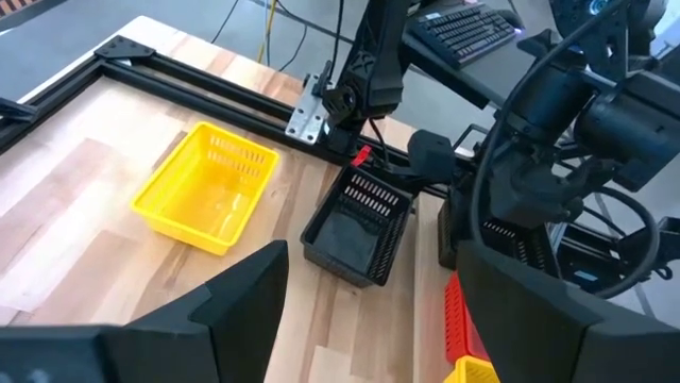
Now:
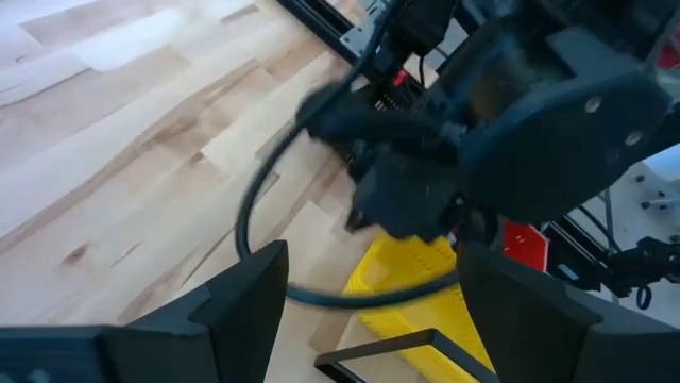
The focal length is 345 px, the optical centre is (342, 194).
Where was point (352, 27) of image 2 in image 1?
[292, 110]
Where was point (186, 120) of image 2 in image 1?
hidden
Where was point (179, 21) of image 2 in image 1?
[106, 195]
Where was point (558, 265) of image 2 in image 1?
[574, 272]
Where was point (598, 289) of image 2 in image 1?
[619, 281]
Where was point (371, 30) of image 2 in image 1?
[312, 105]
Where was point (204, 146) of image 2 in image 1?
hidden
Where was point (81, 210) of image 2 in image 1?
out of view
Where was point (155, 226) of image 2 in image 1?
out of view
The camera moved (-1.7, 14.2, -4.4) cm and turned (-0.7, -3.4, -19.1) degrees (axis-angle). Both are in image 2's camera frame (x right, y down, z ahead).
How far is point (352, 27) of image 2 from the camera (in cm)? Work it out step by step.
Same point in image 1: (292, 110)
Lens distortion: small
Corrected for the turn = (292, 110) rotated by (0.7, 3.4, 19.1) degrees = (343, 98)
Parallax in y = 98 − 27 = 71 px
Pixels from centre = 98 − 194 = -96 px
Depth = (focal length × move down − pixels from centre × move ahead) ÷ parallax = (345 × 14.2 − (-96) × (-4.4)) ÷ 71 = (4899 − 422.4) ÷ 71 = 4476.6 ÷ 71 = 63.1 cm
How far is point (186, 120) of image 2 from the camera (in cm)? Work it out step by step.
Same point in image 1: hidden, so can't triangulate
Estimated depth ≈ 39.9 cm
